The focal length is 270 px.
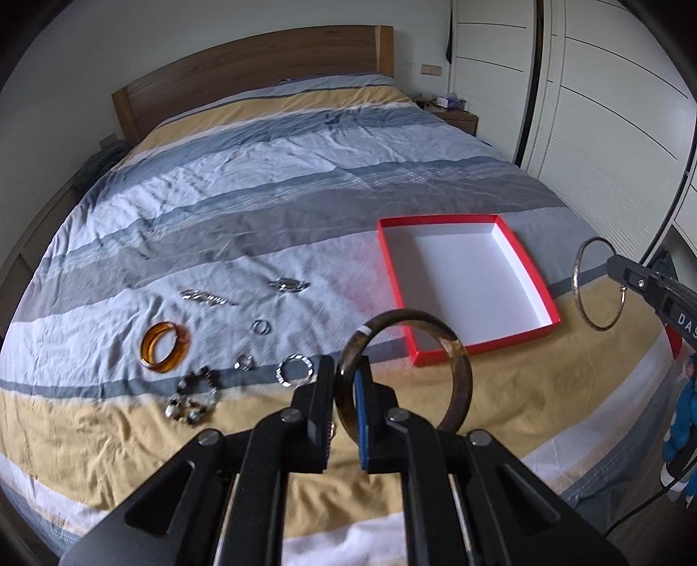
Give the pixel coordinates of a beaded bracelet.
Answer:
(194,399)

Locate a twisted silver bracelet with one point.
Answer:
(295, 372)

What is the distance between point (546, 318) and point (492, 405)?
148 millimetres

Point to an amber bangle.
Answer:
[164, 346]

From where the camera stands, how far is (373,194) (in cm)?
48.5

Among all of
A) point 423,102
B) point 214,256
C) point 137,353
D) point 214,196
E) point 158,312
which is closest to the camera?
point 137,353

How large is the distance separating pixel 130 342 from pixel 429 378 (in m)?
0.408

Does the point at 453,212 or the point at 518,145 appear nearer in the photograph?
the point at 453,212

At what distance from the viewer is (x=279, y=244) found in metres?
0.407

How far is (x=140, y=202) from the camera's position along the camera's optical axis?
58.5 centimetres

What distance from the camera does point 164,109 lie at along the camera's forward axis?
3.610 ft

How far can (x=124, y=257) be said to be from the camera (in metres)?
0.427

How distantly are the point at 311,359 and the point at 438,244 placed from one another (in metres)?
0.249

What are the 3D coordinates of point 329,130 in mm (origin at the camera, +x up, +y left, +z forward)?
(548, 53, 781)

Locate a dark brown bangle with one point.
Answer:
[458,375]

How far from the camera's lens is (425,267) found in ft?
1.173

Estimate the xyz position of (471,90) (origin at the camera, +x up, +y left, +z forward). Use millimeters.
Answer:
(1388, -864, 1282)

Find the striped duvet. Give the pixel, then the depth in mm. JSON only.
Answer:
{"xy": [262, 196], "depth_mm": 517}

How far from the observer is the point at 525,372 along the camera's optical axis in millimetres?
246

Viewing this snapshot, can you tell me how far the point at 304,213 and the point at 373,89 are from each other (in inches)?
44.96

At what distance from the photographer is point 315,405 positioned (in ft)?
0.260

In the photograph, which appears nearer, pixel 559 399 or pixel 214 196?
pixel 559 399
